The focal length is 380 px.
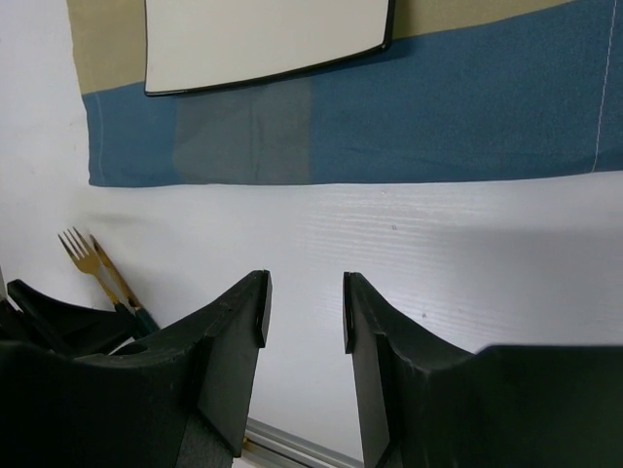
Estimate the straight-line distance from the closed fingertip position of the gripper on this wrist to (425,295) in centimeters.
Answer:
12.8

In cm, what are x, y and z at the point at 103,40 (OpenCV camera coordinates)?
(-20.8, -18.3, 36.2)

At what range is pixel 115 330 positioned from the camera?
40.3 centimetres

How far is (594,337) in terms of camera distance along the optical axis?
8.04 inches

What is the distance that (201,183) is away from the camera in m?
0.329

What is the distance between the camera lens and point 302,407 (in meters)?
0.326

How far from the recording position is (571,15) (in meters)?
0.176

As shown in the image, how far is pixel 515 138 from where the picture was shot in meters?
0.197

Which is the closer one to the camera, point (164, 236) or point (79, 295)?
point (164, 236)

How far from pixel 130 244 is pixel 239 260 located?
0.159m

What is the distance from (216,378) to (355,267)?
0.644 feet

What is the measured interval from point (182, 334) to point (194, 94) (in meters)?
0.271

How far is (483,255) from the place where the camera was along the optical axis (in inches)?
8.91

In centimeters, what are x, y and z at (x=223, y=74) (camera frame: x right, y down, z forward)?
(-7.1, -11.5, 28.0)

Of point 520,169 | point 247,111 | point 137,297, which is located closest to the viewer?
point 520,169

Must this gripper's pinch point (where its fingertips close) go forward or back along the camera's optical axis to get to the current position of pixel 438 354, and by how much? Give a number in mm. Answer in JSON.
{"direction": "back", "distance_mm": 76}

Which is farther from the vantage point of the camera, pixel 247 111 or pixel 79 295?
pixel 79 295

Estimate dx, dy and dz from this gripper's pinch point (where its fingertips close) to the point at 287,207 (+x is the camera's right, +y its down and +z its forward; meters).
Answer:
(-0.019, -0.037, 0.145)

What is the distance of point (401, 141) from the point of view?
22.8 cm

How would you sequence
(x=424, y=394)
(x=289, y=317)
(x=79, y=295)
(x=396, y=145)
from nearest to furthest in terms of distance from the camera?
(x=424, y=394) → (x=396, y=145) → (x=289, y=317) → (x=79, y=295)

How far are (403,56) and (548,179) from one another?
0.106 m

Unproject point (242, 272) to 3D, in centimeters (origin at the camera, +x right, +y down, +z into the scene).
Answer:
(-6.7, 3.6, 33.2)

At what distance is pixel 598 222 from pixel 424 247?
92mm

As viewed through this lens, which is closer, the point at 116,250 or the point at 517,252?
the point at 517,252

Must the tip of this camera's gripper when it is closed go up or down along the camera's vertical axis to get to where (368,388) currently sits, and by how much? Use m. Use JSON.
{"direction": "down", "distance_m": 0.020}

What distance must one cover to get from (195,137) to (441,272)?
221 millimetres

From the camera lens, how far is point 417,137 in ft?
0.732
